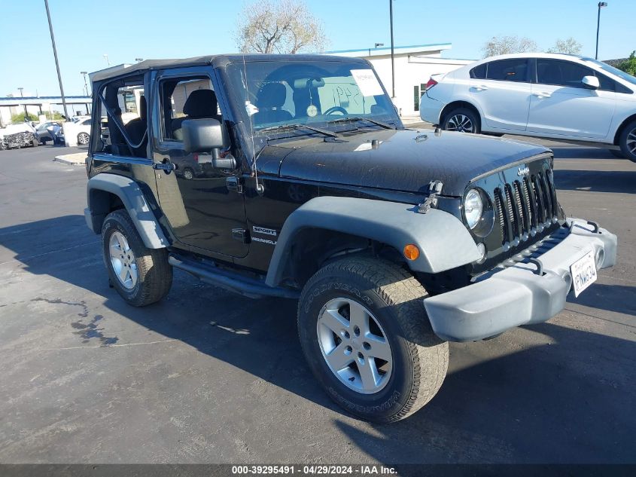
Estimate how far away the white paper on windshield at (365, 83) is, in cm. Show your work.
Endpoints: (351, 70), (383, 94)
Real size ≈ 33.2 cm
Apparent size = √((383 − 351)² + (94 − 70)²) = 40 px
Focal length ≈ 520 px
Distance = focal length × real size / apparent size = 520 × 33.2 / 40 = 431.6 cm
